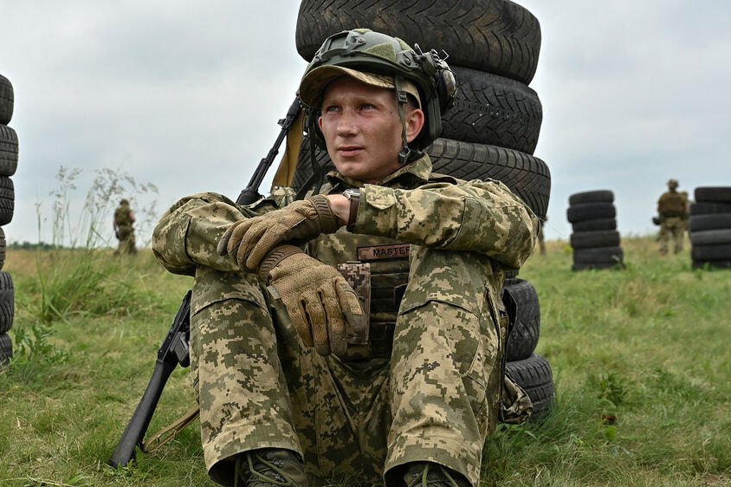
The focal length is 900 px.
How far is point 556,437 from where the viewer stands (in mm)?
4139

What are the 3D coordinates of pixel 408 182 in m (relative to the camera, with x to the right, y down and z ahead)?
(0.15, -0.22, 3.24)

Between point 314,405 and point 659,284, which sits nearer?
point 314,405

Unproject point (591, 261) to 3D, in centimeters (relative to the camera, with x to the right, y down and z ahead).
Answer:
(408, 32, 1646)

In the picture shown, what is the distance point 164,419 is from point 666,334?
478 cm

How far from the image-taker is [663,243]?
2300 centimetres

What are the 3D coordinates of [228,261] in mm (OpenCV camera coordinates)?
(-427, 55, 2795)

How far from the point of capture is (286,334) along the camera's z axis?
9.83ft

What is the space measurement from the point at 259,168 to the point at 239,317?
4.00 ft

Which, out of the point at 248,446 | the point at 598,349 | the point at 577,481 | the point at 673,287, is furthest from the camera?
the point at 673,287

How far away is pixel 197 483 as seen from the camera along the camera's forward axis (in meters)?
3.27

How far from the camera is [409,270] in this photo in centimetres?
304

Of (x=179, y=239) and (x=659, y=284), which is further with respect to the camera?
(x=659, y=284)

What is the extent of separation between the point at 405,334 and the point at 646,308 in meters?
6.84

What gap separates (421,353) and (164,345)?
145 cm

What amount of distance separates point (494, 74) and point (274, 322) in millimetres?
1849

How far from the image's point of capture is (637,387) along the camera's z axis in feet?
17.0

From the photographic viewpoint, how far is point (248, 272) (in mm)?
2839

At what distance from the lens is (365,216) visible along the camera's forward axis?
2.76 m

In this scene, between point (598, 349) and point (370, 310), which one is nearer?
point (370, 310)

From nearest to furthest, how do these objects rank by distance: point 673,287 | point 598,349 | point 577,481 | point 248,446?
point 248,446 < point 577,481 < point 598,349 < point 673,287

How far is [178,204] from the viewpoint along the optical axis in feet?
10.2

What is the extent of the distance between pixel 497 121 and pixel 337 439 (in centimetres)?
180
